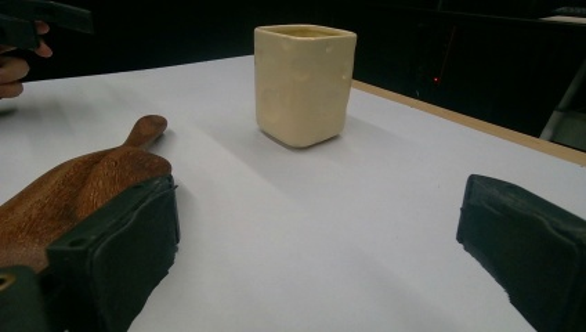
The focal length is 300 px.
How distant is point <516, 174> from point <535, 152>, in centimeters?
Around 7.3 cm.

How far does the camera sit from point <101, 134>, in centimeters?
Around 32.7 cm.

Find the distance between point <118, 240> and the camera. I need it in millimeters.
Around 63 mm.

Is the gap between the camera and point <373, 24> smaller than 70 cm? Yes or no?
No.

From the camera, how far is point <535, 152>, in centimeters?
Around 33.8 cm.

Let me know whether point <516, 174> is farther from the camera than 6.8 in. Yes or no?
Yes.

